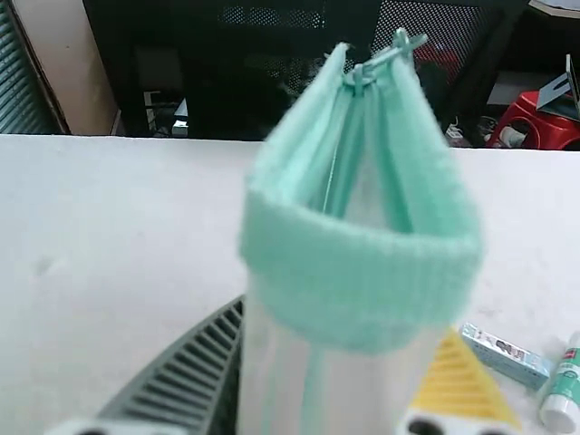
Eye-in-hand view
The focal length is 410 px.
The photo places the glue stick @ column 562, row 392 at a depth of 0.250 meters.
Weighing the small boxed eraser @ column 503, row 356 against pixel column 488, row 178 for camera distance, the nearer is the small boxed eraser @ column 503, row 356.
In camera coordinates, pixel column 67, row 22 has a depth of 0.985 meters.
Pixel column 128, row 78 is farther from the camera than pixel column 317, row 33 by 0.772 meters.
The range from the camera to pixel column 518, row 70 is 1.660 meters.
